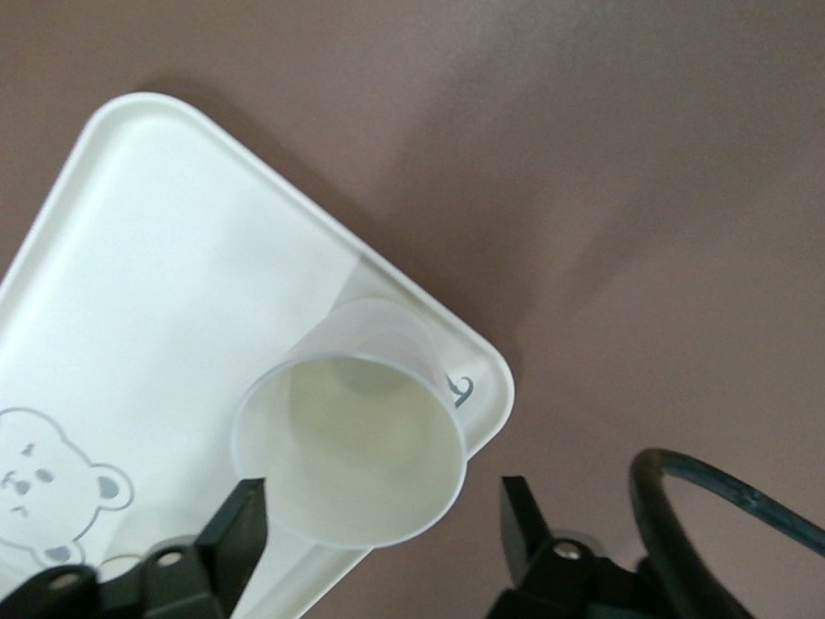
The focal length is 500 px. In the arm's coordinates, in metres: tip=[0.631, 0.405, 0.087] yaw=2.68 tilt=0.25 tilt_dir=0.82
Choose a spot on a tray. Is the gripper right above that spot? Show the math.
Tray: at (169, 258)
Going straight down, the gripper lands at: (402, 381)
Error right in the image ≈ -0.107 m
Error up in the image ≈ 0.057 m
Image right, in the arm's axes = (cos(yaw), sin(yaw)) = (cos(2.68), sin(2.68)) = (-0.895, 0.445)
Image up, in the arm's axes = (-sin(yaw), cos(yaw)) = (-0.445, -0.895)
Move = error right × image right + error up × image up = -0.107 × (-0.895, 0.445) + 0.057 × (-0.445, -0.895) = (0.070, -0.099) m
New position = tip + move = (0.631, 0.405) + (0.070, -0.099) = (0.701, 0.306) m
Length of the move = √(0.070² + (-0.099)²) = 0.121 m
Lined up (within 0.02 m)? 0.121 ≥ 0.02, so no
